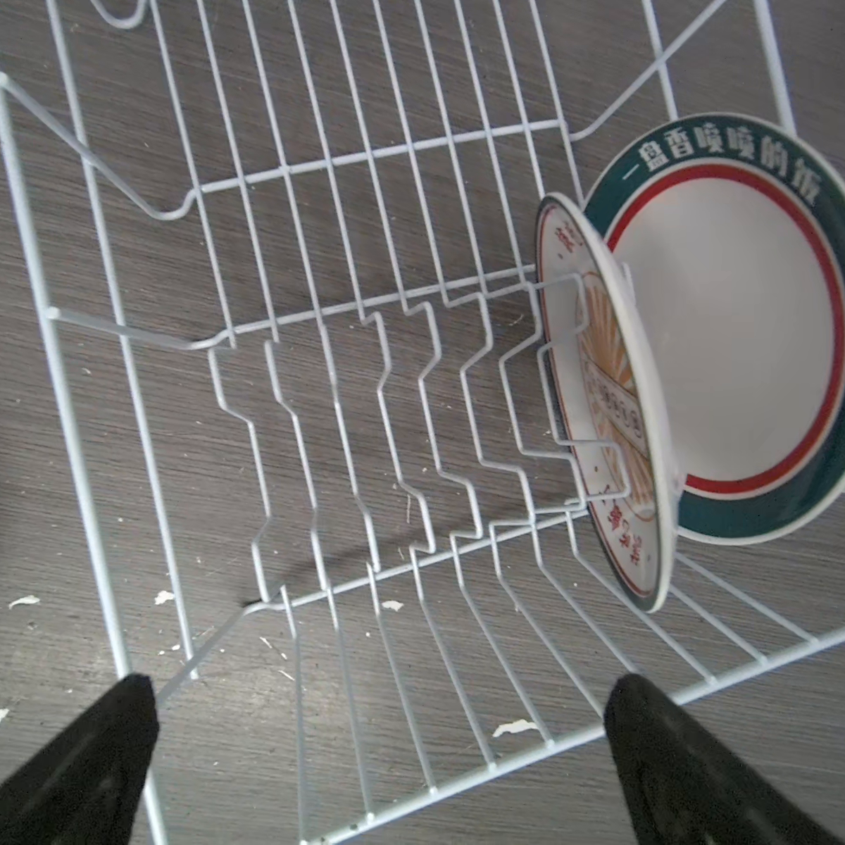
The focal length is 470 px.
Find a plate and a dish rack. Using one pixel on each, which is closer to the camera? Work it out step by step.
Plate: pixel (733, 221), depth: about 19.2 cm
Dish rack: pixel (493, 558), depth: about 30.3 cm
Comparison: 19.2 < 30.3
Closer to the camera: plate
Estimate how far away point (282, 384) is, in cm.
29.2
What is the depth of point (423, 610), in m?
0.29
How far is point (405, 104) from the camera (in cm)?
30.2
